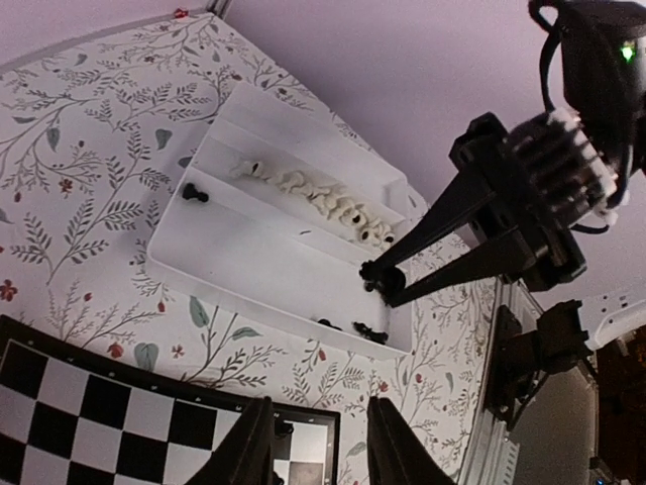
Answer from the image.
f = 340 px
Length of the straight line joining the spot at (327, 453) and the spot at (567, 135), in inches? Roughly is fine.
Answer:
I'd say 11 in.
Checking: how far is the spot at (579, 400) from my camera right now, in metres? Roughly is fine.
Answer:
Maybe 0.58 m.
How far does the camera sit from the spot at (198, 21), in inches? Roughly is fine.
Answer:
That's 18 in.
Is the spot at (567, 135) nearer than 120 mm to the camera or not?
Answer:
Yes.
